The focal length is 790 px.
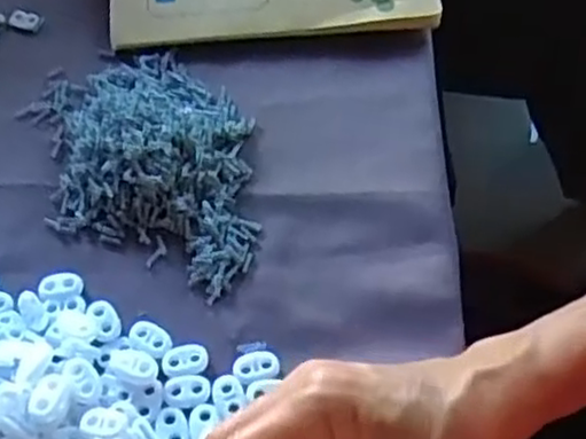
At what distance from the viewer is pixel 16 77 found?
49.5 centimetres

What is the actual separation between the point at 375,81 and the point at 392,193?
86mm

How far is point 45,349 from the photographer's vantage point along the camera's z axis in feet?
1.261

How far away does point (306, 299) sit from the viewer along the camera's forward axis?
41.3 centimetres

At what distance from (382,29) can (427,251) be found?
0.161m

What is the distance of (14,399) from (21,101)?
199 millimetres

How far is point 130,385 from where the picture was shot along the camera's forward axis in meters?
0.378

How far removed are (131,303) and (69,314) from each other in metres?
0.031

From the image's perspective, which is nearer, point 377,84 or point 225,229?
point 225,229

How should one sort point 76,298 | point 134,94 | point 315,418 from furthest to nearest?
point 134,94, point 76,298, point 315,418

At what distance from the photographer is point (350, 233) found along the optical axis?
43.5cm

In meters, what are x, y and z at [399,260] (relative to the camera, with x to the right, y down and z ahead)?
(0.057, 0.022, 0.424)

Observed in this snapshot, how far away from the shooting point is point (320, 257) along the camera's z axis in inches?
16.84

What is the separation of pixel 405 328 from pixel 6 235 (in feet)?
0.723

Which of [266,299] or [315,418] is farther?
[266,299]

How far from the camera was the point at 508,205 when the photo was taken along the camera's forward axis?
1.101 metres

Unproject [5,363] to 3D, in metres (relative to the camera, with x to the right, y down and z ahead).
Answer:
(-0.139, 0.070, 0.382)

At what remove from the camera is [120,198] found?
1.414ft

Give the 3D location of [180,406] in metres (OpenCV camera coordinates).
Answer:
(-0.053, 0.088, 0.377)

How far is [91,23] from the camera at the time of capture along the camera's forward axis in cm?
51.0

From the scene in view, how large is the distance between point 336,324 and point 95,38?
0.247 m

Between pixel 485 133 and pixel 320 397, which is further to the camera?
pixel 485 133

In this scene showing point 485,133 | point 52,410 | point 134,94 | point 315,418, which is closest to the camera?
point 315,418
